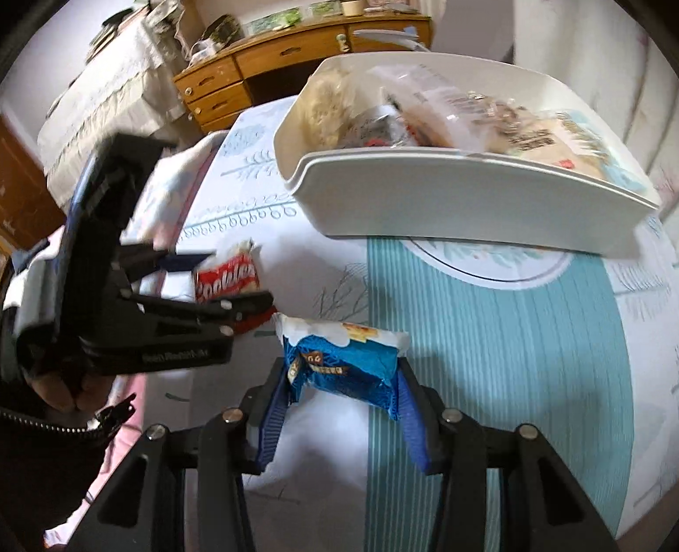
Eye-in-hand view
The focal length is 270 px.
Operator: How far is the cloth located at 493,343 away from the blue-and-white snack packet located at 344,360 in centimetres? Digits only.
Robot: 11.4
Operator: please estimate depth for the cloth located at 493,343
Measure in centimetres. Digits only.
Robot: 15.6
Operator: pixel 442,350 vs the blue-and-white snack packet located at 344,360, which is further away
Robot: pixel 442,350
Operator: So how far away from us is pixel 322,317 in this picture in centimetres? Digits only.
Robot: 18.9
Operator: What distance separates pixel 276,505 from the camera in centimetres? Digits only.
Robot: 12.6
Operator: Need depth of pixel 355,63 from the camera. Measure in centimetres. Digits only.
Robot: 25.9
